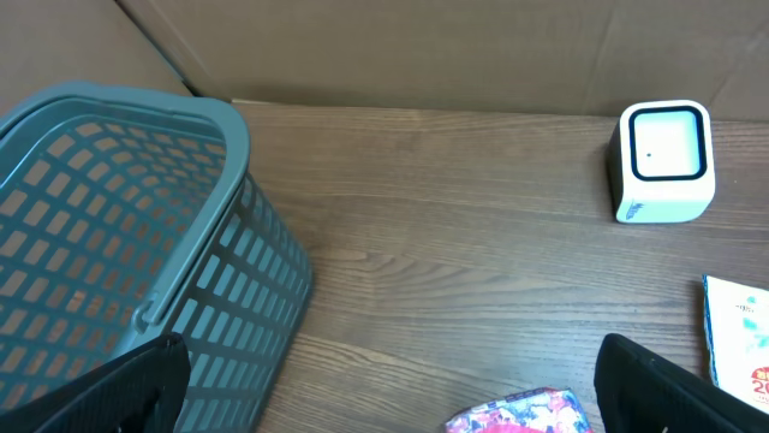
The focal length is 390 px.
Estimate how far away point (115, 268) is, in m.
0.494
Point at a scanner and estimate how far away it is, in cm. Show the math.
Position in the image: (665, 161)
Opposite edges: (655, 101), (665, 222)
Size in the image = sqrt((665 - 655)**2 + (222 - 101)**2) = 121 px
Actual size ~ 14.1 cm
Depth = focal length * actual size / size in the image = 390 * 14.1 / 121 = 45.4 cm
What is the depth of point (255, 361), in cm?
40.5
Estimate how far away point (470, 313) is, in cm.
47.4
